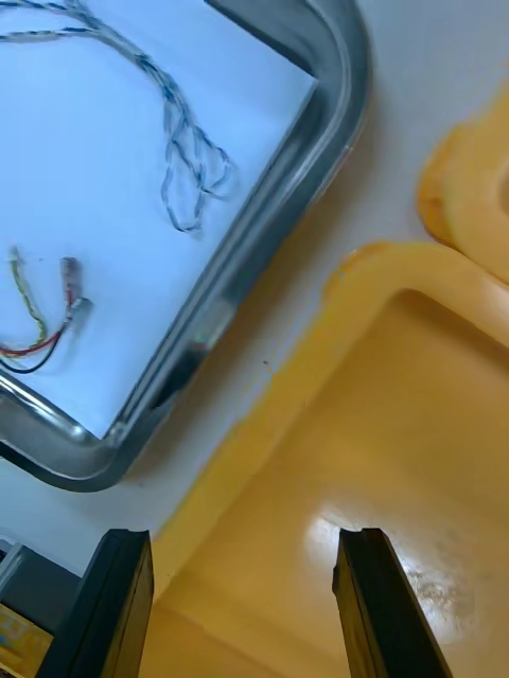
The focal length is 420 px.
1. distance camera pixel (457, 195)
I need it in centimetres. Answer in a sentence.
Looking through the camera, pixel (457, 195) is about 12.1 cm away.
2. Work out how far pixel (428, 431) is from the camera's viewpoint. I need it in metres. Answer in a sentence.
Pixel (428, 431) appears at a camera distance of 0.217 m.
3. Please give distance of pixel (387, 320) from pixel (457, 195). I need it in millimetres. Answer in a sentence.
A string stretched from pixel (387, 320) to pixel (457, 195) would measure 88 mm.
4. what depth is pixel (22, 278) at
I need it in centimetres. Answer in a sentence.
The distance from the camera to pixel (22, 278) is 22.0 cm.
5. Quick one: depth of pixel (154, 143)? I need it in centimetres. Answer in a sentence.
From the viewpoint of this photo, pixel (154, 143) is 18.9 cm away.
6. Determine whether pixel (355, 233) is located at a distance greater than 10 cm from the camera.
yes
